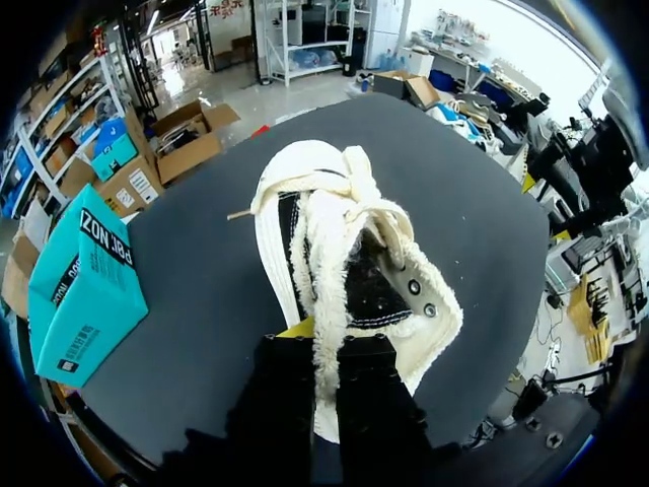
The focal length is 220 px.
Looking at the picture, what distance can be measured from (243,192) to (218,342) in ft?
0.81

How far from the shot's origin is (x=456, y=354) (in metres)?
0.22

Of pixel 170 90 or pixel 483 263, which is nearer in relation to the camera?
pixel 483 263

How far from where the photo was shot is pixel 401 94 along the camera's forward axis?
3.379 feet

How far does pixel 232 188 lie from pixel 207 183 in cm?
6.7

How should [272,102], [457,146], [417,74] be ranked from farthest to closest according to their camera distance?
1. [417,74]
2. [272,102]
3. [457,146]

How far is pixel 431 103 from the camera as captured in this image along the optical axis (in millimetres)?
1074

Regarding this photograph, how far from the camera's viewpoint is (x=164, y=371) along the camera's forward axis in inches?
7.59

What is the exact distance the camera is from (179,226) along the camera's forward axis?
1.027 ft

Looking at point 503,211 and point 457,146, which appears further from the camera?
point 457,146

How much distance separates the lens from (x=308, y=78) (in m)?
2.52

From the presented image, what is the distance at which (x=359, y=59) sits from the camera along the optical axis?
8.702 feet

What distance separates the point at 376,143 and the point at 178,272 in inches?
17.81

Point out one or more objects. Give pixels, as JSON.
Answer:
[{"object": "teal box", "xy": [76, 294]}]

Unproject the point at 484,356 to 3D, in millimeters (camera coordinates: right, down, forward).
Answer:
(227, 171, 210)

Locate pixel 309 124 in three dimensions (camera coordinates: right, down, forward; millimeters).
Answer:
(-40, -273, 464)

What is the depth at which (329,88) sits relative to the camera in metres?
2.30

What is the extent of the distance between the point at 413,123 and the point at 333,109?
0.734 ft
